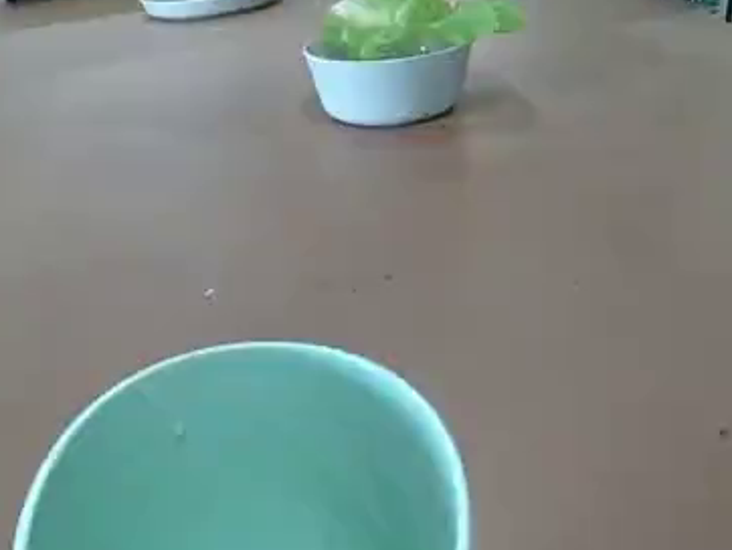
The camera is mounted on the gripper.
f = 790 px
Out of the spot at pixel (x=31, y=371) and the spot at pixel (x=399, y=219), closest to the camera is the spot at pixel (x=31, y=371).
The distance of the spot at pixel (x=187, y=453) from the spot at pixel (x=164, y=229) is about 29.8 cm.
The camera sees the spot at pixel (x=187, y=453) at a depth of 14.3 cm.
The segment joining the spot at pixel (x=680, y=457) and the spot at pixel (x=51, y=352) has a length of 24.3 cm.
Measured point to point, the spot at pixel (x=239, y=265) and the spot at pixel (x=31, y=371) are 11.2 cm apart.
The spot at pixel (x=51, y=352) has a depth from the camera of 32.1 cm.
